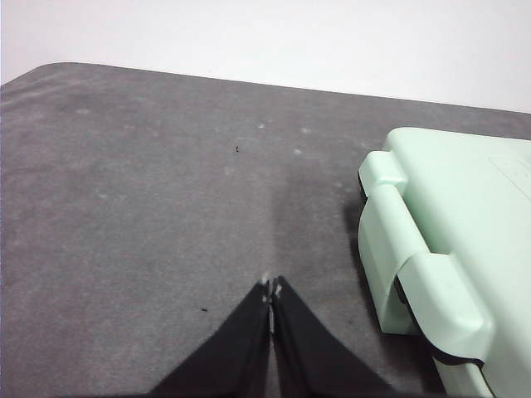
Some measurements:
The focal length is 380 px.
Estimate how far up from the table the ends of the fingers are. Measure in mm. The tips are 114mm up.
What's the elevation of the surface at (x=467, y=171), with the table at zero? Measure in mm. It's 88mm up.
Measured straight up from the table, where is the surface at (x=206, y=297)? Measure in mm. It's 0mm up.
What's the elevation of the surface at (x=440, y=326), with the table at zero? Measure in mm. It's 68mm up.
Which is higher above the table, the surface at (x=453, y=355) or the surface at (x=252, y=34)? The surface at (x=252, y=34) is higher.
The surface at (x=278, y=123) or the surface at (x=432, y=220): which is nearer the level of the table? It's the surface at (x=278, y=123).
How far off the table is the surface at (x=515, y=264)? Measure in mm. It's 87mm up.
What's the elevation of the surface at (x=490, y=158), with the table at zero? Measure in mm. Its height is 88mm.
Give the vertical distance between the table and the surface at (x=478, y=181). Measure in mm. Its height is 88mm.
